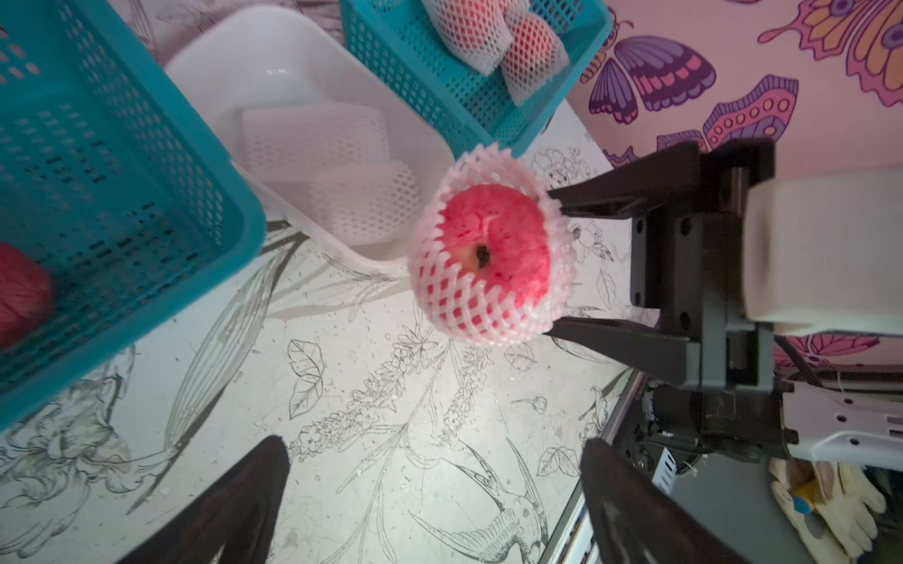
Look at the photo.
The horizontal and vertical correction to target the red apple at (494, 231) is 2 cm right and 4 cm up.
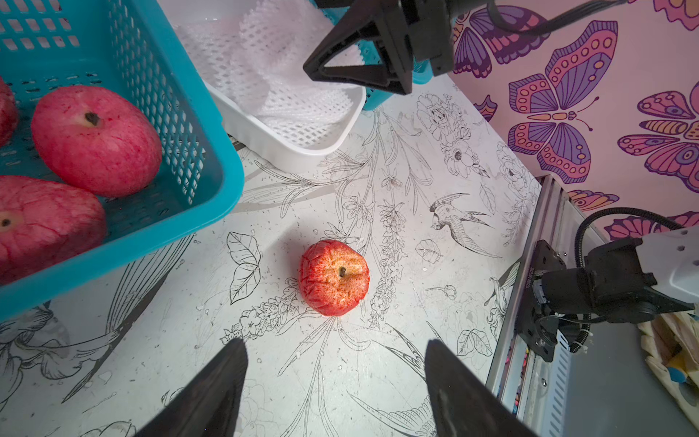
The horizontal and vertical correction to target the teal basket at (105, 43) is 22 cm left and 12 cm up.
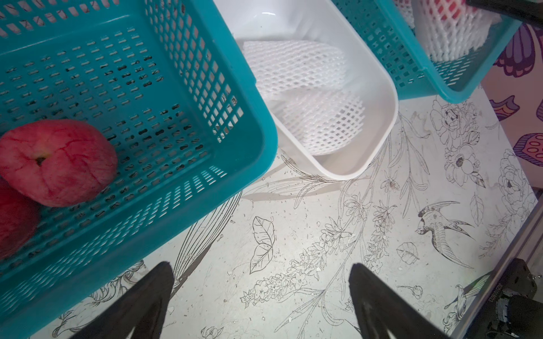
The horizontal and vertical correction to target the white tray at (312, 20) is 7 cm right and 14 cm up.
